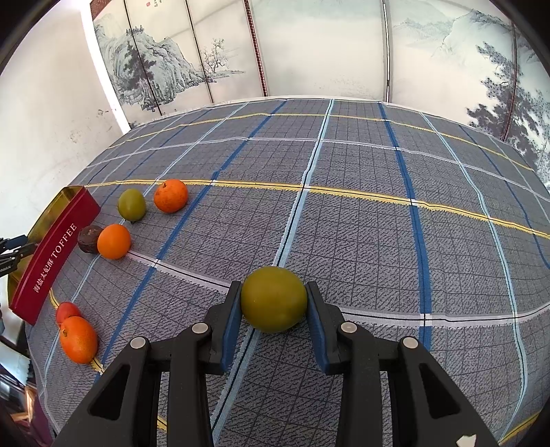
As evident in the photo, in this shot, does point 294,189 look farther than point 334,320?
Yes

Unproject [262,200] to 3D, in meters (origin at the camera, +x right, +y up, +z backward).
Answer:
(-0.010, 0.031, -0.194)

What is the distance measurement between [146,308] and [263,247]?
10.5 cm

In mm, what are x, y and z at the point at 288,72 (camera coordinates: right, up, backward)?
(59, 629, -650)

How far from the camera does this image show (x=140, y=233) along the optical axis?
7.66 inches

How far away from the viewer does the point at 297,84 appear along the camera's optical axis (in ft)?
2.231

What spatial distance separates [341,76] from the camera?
0.593m

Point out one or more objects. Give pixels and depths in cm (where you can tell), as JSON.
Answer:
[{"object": "tin", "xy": [52, 261]}, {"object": "green fruit", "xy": [273, 301], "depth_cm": 9.9}, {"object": "red tomato", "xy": [68, 311]}, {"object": "dark fruit", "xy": [88, 239]}, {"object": "painted folding screen", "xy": [309, 52]}]

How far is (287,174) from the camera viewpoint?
0.706ft

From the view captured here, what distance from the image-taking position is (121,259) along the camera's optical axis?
17.5 cm

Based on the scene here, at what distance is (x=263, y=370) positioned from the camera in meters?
0.102

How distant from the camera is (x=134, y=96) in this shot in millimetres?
1110

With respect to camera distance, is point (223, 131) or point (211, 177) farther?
point (223, 131)

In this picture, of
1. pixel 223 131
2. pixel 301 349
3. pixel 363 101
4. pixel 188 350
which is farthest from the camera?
pixel 363 101

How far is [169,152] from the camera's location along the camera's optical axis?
327mm

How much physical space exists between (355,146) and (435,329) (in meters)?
0.221

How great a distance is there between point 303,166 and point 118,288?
0.734 feet

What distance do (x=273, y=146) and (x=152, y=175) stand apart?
0.618ft
